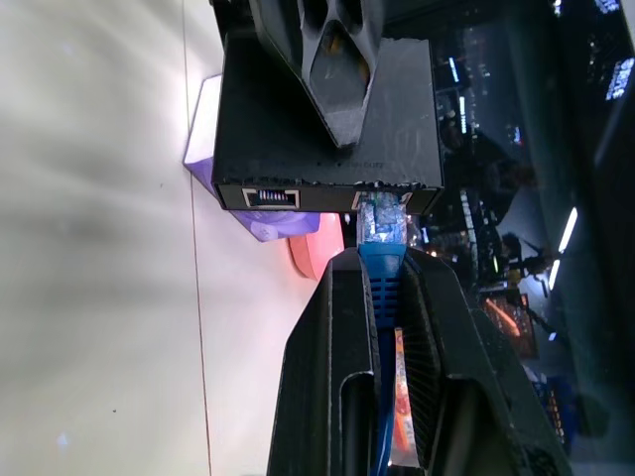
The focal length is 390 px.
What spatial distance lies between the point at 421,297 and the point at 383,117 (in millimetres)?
53

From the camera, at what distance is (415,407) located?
7.3 centimetres

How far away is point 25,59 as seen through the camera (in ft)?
0.683

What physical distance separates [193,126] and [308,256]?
240mm

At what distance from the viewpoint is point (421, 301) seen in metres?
0.072

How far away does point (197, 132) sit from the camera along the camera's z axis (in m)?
0.348

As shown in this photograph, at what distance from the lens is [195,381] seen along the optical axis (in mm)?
294

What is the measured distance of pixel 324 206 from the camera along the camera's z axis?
0.105m

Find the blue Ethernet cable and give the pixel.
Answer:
(379, 260)

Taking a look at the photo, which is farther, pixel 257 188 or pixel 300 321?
pixel 257 188

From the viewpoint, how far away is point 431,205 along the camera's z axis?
0.104 meters

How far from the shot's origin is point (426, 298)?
72mm

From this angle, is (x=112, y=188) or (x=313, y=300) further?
(x=112, y=188)

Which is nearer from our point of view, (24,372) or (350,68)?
(350,68)

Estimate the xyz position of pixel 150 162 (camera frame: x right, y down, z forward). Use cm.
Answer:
(-12.2, -5.7, 29.3)

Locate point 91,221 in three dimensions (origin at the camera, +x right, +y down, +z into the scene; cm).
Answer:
(-13.0, -1.0, 22.9)

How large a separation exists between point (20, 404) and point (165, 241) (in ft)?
0.465

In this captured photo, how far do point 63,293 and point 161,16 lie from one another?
11.03 inches
